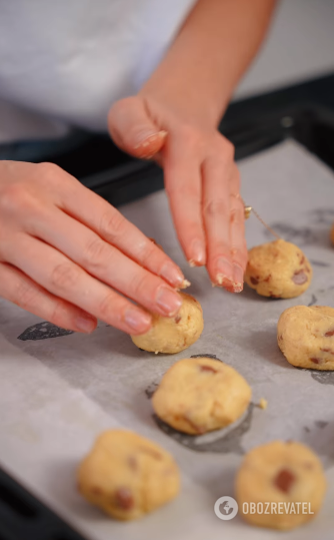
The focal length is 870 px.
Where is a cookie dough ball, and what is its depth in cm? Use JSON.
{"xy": [128, 475], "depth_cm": 39.5}
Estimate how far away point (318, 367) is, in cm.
48.0
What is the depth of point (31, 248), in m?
0.46
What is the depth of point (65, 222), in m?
0.46
